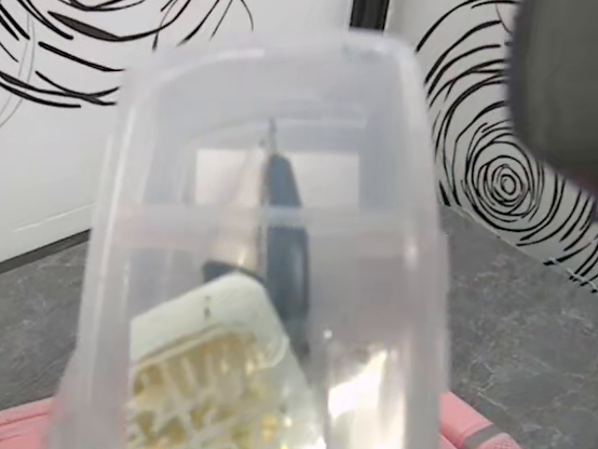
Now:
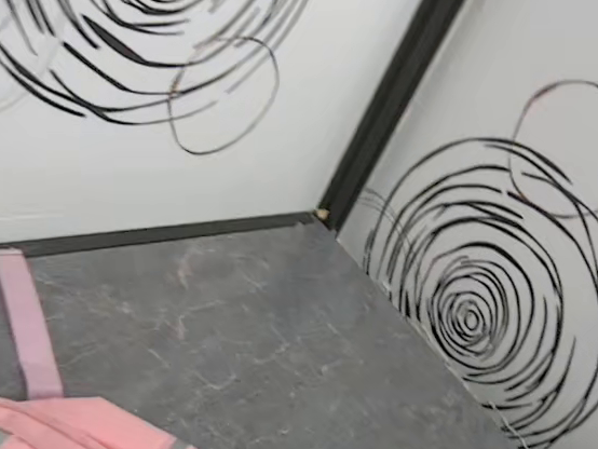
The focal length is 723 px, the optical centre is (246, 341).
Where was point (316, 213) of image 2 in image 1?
hidden
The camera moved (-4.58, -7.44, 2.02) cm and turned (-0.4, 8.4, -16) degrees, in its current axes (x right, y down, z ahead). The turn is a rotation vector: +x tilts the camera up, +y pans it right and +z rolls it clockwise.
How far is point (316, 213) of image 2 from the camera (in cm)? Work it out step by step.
Match in image 1: hidden, so can't triangulate
Depth by eye ≈ 89.0 cm
